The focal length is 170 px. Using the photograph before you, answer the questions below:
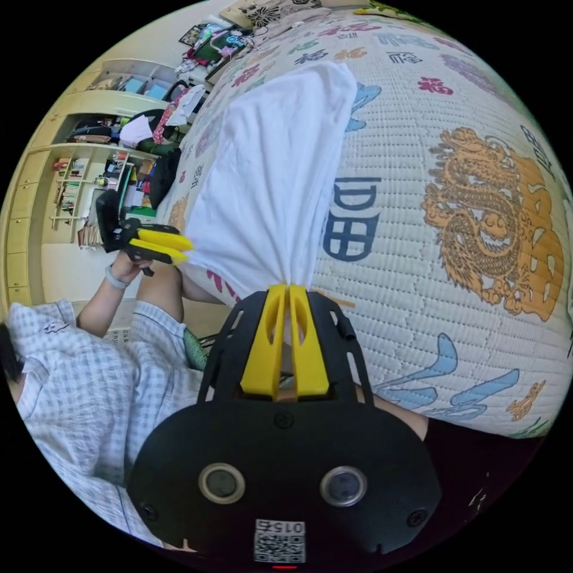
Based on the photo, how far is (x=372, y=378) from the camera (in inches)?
4.52

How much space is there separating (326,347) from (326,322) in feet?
0.052

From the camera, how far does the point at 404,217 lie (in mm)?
93

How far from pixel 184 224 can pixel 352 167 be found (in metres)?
0.375

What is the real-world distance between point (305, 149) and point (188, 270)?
0.323m

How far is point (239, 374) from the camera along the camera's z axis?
0.206ft

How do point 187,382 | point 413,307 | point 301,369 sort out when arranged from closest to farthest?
point 301,369, point 413,307, point 187,382

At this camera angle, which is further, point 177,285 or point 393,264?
point 177,285

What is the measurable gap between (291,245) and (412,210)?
0.330ft

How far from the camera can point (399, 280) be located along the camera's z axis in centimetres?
9.8

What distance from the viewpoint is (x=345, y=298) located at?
122mm

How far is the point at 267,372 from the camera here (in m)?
0.064

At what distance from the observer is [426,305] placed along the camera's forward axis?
8.7cm

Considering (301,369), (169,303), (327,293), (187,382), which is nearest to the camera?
(301,369)

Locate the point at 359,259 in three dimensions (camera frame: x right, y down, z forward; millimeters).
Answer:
(53, -23, 116)

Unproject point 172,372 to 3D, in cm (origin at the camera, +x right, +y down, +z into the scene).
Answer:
(-20.3, 14.2, 23.4)

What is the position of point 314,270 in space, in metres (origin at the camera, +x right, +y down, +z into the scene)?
(0.023, -0.018, 0.139)

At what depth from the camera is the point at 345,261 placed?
0.122 metres

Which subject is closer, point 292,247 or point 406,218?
point 406,218

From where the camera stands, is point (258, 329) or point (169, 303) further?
point (169, 303)

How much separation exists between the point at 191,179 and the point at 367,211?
0.426m

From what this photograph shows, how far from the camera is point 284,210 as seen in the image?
146mm

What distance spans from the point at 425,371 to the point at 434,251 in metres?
0.082
